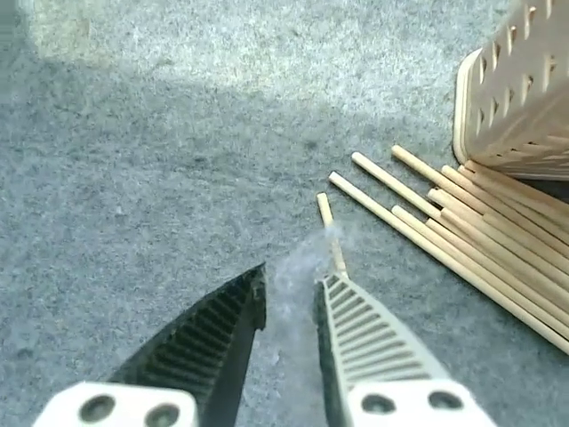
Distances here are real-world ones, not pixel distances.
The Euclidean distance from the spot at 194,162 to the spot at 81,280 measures 102 mm.
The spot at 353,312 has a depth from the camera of 107 mm.
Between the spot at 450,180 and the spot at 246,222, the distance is 118 mm.
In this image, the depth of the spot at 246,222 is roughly 239 mm.
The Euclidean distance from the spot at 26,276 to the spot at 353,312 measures 234 mm.
